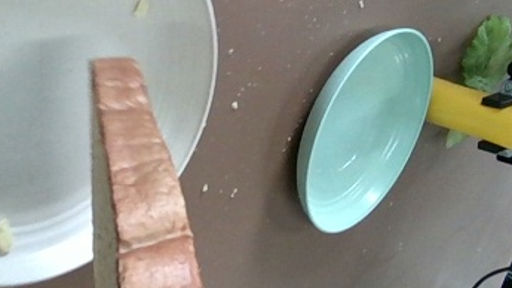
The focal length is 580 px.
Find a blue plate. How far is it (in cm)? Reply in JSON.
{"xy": [368, 113], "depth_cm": 56.2}
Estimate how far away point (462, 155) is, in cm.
84.1
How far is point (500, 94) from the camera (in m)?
0.580
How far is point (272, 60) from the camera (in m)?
0.428
